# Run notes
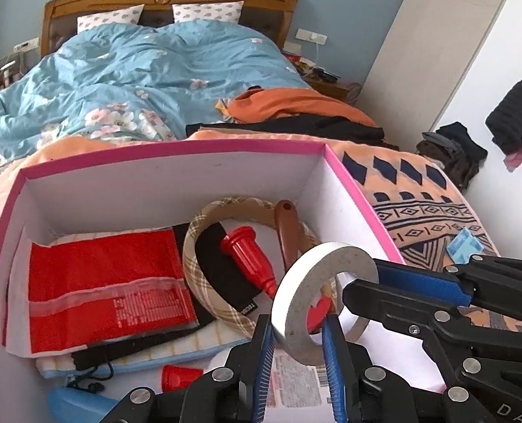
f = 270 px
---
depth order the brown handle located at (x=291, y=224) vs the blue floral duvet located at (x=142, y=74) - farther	The blue floral duvet.
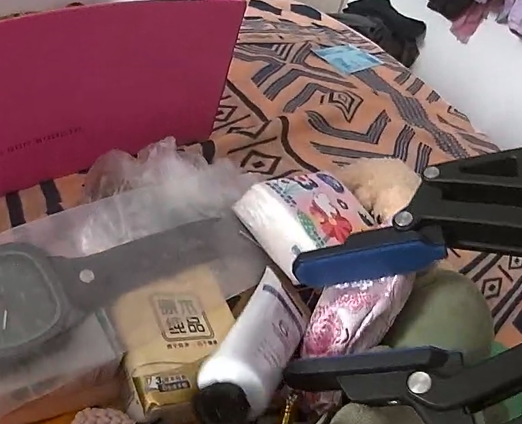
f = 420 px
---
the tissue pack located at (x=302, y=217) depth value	21 cm.
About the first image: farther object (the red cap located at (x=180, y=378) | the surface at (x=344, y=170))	The surface at (x=344, y=170).
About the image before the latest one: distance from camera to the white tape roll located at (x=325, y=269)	11 cm.
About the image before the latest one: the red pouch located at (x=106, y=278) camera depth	20 cm.
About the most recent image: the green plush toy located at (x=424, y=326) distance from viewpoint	16 cm.
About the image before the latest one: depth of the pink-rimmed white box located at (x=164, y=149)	22 cm.
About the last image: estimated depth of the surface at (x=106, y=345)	13 cm.
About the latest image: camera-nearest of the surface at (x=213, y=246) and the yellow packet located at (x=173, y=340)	The yellow packet located at (x=173, y=340).
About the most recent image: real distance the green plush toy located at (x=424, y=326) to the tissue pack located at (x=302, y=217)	8 cm.
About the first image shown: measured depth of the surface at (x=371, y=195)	41 cm.
